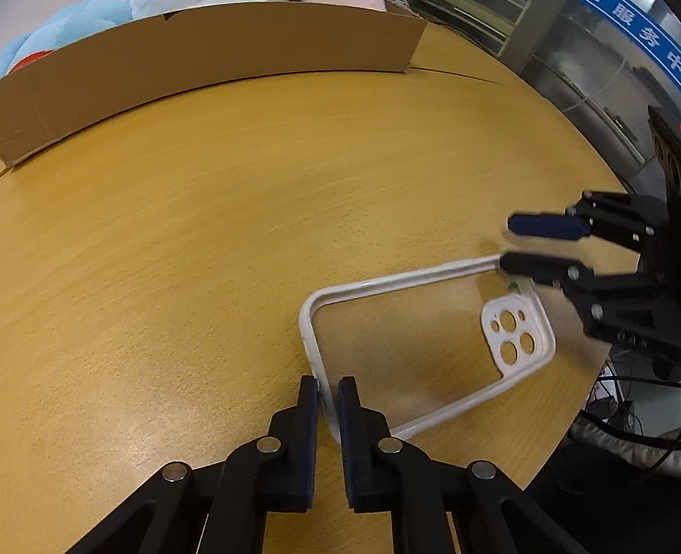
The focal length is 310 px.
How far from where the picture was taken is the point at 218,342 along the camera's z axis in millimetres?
131

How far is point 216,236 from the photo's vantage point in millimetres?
157

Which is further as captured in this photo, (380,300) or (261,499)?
(380,300)

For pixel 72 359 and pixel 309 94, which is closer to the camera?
pixel 72 359

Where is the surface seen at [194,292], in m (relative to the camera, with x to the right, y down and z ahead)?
(-0.072, 0.007, 0.140)

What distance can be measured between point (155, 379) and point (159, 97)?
0.808 ft

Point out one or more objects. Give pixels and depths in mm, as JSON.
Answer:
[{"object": "cardboard box", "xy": [210, 63], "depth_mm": 208}]

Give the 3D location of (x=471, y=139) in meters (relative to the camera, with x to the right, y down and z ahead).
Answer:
(0.137, -0.145, 0.274)

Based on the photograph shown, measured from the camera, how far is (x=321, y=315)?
14.9 cm

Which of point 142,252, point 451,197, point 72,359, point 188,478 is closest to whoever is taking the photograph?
point 188,478

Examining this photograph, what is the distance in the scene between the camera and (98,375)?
10.7cm

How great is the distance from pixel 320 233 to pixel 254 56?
20.5 cm

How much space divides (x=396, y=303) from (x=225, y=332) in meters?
0.09

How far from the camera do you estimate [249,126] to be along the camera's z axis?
0.21 metres

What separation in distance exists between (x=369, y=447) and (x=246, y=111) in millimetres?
249

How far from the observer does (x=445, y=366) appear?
0.495 ft

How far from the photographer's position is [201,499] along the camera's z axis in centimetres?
5.4

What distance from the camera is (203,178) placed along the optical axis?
17.4 centimetres
